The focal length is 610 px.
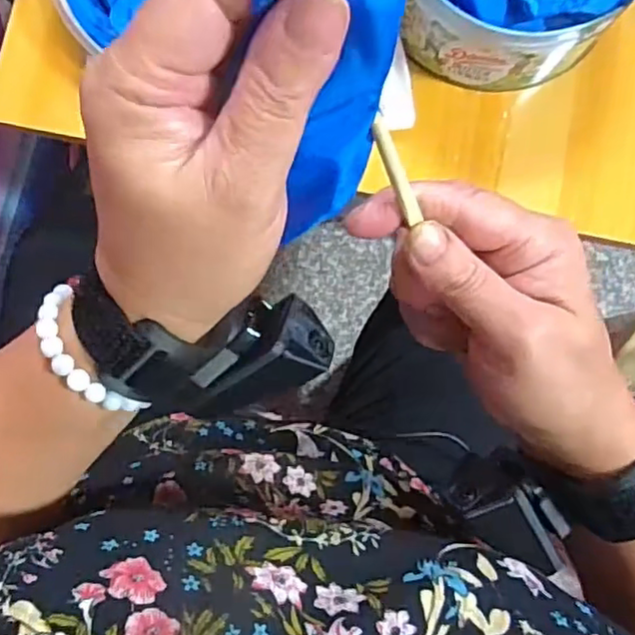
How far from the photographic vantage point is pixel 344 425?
1.797ft

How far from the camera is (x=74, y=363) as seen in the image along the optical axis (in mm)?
213

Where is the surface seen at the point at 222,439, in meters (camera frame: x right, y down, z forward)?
(-0.067, 0.084, 0.410)

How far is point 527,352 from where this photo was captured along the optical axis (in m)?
0.227

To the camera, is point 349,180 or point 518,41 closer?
point 349,180

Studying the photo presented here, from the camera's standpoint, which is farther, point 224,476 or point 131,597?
point 224,476

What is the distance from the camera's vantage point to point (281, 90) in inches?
6.43

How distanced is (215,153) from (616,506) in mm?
215

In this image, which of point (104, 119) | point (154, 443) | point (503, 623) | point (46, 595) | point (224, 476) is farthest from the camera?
point (154, 443)

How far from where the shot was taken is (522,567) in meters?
0.261

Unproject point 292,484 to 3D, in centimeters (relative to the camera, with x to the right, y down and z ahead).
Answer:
(-1.6, 9.2, 33.4)

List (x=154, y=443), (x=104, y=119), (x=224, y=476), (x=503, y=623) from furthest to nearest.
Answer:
(x=154, y=443) > (x=224, y=476) > (x=503, y=623) > (x=104, y=119)

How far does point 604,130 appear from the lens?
0.484m

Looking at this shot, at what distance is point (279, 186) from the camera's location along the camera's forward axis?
182mm

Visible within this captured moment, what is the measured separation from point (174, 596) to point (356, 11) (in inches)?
7.36

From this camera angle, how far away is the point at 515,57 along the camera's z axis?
1.449 ft

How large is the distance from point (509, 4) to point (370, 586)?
37.2 centimetres

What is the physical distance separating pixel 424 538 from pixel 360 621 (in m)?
0.061

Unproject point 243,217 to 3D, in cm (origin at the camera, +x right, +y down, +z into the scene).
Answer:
(-2.3, -2.9, 17.7)

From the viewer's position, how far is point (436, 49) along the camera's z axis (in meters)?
0.454

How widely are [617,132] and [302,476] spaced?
35.6cm

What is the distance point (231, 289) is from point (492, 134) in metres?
0.344

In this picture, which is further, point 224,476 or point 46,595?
point 224,476
